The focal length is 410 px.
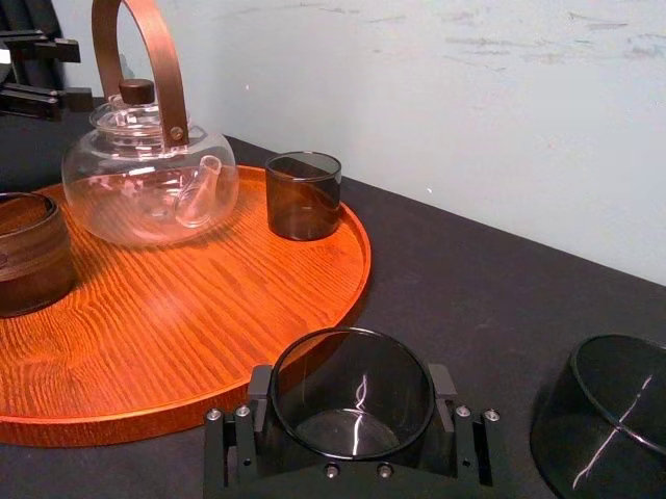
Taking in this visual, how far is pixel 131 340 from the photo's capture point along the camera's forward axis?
0.252m

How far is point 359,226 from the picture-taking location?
0.360 metres

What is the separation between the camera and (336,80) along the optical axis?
475mm

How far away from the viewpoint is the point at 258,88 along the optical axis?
1.840ft

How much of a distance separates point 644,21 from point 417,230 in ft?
0.747

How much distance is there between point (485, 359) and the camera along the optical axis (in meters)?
0.255

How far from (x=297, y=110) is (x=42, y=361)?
1.333 ft

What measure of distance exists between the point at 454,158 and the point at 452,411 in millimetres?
319

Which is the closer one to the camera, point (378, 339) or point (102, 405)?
point (378, 339)

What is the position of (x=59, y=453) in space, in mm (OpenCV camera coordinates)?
(-130, 93, 191)

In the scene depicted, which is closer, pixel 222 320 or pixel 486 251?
pixel 222 320

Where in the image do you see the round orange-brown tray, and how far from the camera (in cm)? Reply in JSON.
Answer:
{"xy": [208, 311], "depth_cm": 28.0}

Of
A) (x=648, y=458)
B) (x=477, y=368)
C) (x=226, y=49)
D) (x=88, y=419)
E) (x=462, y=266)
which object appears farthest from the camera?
(x=226, y=49)

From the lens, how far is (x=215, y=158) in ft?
1.086

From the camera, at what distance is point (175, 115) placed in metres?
0.294

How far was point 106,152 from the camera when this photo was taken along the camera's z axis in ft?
1.016

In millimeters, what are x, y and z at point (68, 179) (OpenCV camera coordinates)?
(-211, -60, 320)

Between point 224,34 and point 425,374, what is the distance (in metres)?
0.563
